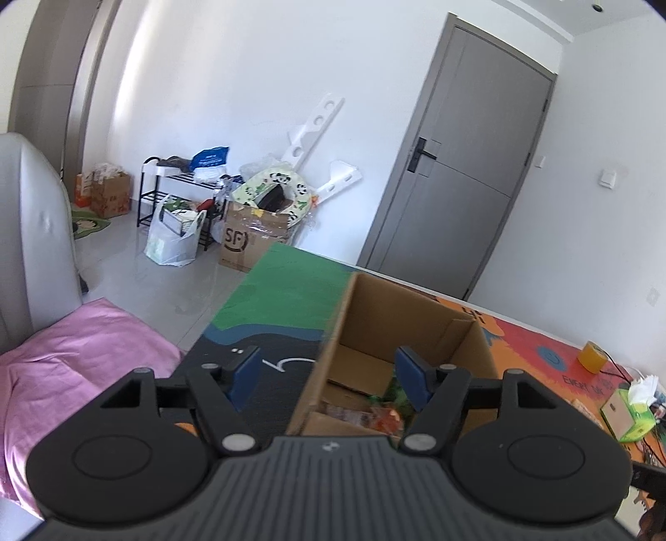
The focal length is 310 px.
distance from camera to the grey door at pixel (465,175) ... 1.8 m.
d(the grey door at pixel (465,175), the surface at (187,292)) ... 1.8 m.
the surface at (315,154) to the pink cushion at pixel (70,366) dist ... 1.7 m.
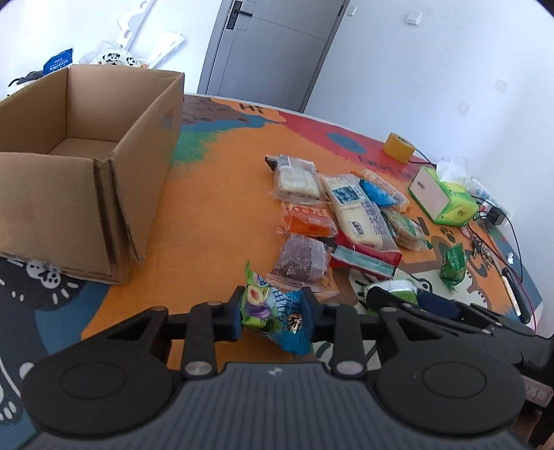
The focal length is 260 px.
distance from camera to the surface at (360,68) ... 1.3 m.
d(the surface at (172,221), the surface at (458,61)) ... 1.2 m.
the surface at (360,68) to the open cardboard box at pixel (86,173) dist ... 1.6 m.
